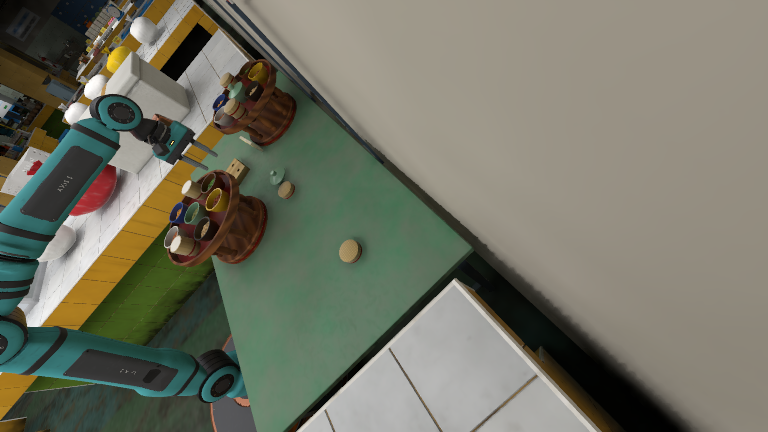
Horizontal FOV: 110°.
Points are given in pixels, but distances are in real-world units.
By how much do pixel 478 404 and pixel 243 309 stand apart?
771mm

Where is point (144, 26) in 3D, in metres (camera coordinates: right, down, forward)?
(-2.472, -1.956, 2.781)

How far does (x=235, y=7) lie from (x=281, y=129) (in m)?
0.718

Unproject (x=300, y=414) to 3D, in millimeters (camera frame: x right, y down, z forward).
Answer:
(-209, 496, 674)

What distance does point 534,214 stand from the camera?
0.600ft

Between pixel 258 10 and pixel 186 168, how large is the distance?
4.698ft

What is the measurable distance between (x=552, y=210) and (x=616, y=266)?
0.044m

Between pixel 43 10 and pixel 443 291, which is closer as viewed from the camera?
pixel 443 291

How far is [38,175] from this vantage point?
0.573m

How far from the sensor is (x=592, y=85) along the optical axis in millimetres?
68

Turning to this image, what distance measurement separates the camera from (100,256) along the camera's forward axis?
1.556 m

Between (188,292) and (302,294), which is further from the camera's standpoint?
(188,292)

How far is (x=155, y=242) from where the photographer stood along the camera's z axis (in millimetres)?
1888

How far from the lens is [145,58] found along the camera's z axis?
286.5cm

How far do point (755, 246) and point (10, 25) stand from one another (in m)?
17.210

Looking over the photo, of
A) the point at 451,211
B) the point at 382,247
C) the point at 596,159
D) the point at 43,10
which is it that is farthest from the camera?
the point at 43,10

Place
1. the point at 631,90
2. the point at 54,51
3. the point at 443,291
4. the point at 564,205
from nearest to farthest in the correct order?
the point at 631,90 < the point at 564,205 < the point at 443,291 < the point at 54,51

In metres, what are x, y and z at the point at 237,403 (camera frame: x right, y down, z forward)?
(-0.595, 0.761, 1.094)

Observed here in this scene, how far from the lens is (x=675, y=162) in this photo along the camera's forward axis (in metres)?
0.067

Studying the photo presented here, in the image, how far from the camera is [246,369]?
80.6 cm

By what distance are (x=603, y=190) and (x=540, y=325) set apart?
1241 millimetres

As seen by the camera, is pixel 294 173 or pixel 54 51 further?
pixel 54 51

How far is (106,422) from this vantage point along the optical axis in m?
2.310
